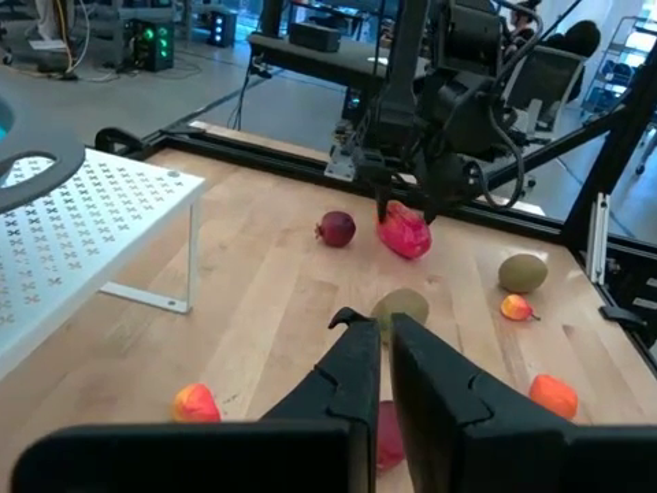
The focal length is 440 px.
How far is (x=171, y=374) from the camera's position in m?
0.36

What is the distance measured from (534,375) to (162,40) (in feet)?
16.97

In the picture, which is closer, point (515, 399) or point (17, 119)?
point (515, 399)

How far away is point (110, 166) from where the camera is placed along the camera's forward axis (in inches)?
14.08

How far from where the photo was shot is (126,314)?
413 mm

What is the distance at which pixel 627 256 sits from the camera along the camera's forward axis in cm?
74.6

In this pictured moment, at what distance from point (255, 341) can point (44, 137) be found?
273mm

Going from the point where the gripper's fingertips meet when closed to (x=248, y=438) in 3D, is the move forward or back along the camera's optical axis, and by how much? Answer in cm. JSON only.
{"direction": "back", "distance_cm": 7.4}

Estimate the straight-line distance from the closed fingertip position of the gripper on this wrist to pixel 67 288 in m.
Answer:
0.19

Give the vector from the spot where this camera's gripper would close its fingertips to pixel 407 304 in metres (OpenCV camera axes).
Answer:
(0.066, 0.038, 0.331)

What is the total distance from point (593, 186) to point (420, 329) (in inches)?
29.49

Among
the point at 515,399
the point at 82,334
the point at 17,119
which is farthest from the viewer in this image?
the point at 82,334

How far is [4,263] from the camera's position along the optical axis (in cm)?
23.4

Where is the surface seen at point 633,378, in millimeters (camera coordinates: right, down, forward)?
(337, 146, 476)

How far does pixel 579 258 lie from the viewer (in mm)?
725

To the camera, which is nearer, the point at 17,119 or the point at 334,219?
the point at 17,119

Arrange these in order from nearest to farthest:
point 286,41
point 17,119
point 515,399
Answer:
point 515,399, point 17,119, point 286,41

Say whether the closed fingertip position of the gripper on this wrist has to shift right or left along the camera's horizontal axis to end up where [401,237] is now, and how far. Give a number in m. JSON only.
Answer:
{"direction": "right", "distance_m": 0.085}

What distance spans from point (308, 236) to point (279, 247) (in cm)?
5.5

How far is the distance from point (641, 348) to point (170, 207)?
563mm

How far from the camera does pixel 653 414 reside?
1.415 feet

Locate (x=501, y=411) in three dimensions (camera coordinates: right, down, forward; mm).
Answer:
(24, 23, 60)

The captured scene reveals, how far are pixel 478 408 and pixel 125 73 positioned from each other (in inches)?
196.68

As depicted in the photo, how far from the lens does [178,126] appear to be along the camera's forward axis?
32.22 inches

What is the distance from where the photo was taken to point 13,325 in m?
0.20

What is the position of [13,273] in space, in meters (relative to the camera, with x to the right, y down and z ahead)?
(-0.161, 0.014, 0.228)
